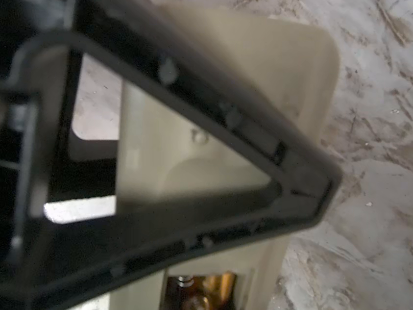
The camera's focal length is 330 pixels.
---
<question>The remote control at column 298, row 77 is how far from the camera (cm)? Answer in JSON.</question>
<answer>{"answer_cm": 6.9}</answer>
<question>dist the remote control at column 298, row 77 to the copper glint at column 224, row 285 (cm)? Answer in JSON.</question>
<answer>{"answer_cm": 5.3}</answer>
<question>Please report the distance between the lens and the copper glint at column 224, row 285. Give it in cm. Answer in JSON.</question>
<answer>{"answer_cm": 8.9}</answer>
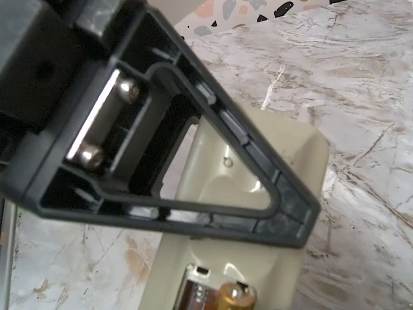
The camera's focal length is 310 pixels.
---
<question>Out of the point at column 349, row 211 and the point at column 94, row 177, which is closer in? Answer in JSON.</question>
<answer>{"answer": "point at column 94, row 177"}</answer>
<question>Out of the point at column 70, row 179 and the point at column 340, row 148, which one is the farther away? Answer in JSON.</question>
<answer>{"answer": "point at column 340, row 148"}</answer>
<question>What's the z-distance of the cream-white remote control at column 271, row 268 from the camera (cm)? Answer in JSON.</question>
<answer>{"answer_cm": 9.6}</answer>
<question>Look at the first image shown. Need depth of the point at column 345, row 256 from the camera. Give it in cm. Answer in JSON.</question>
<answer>{"answer_cm": 21.8}</answer>
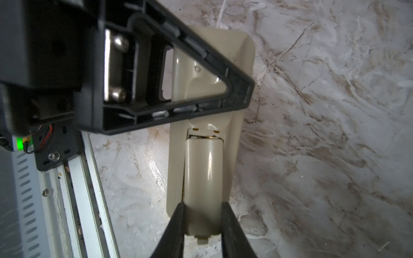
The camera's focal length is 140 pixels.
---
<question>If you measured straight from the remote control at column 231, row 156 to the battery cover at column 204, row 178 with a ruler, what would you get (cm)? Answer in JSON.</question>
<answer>{"answer_cm": 2.2}</answer>
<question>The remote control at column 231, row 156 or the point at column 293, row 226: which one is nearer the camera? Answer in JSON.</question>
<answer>{"answer": "remote control at column 231, row 156"}</answer>
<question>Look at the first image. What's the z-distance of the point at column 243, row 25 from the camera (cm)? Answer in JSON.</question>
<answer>{"answer_cm": 6.4}</answer>
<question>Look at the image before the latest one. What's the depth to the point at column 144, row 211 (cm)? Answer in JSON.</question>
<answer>{"answer_cm": 9.3}</answer>
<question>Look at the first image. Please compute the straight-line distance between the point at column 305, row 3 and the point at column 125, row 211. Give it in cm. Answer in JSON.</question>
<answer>{"answer_cm": 18.8}</answer>
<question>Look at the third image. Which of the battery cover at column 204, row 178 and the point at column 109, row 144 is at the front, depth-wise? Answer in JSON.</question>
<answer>{"answer": "battery cover at column 204, row 178"}</answer>
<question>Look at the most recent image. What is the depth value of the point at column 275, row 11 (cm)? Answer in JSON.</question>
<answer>{"answer_cm": 25.7}</answer>
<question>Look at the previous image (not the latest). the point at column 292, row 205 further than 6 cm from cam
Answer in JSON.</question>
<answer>{"answer": true}</answer>
